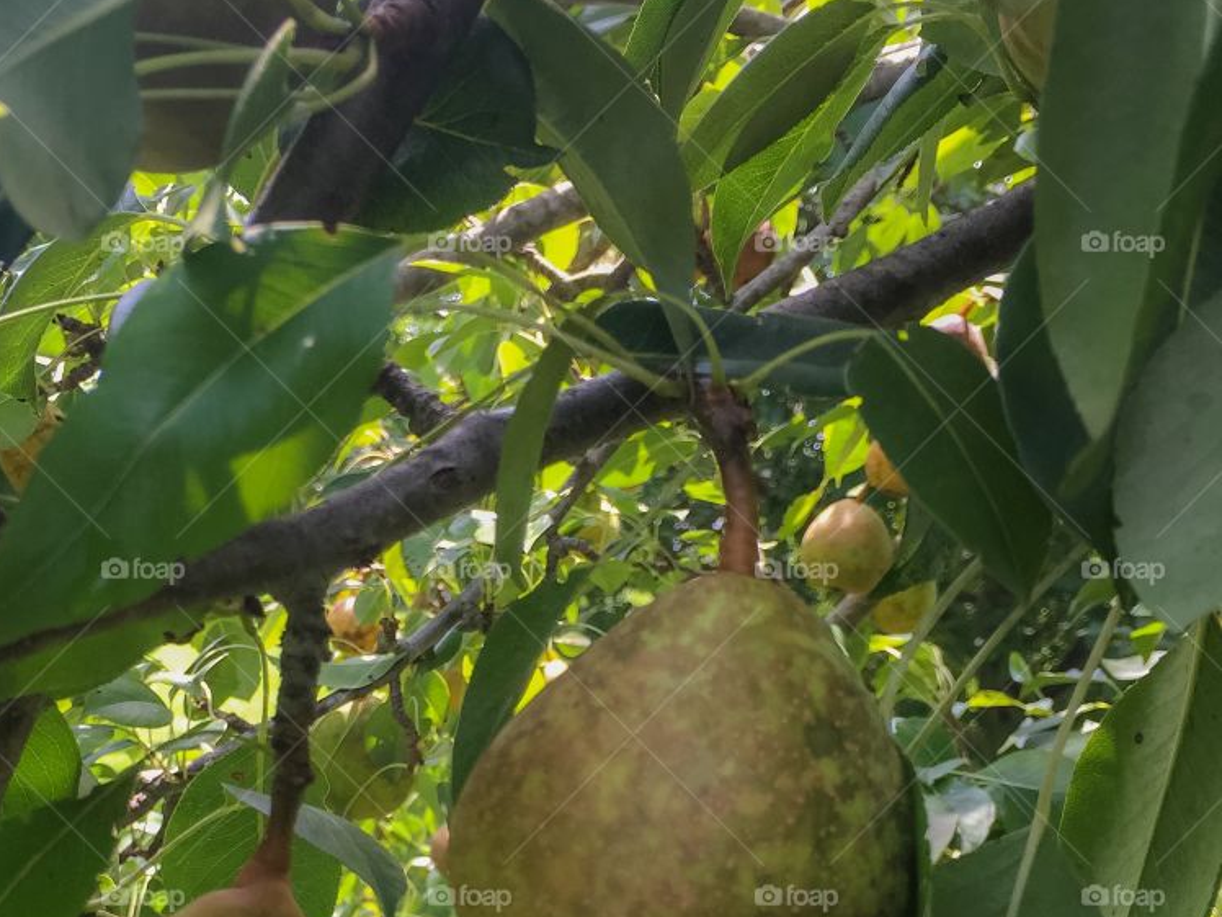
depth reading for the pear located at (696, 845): 0.334 metres.
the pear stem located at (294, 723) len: 0.050 metres.
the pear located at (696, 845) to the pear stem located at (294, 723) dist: 0.087 metres.
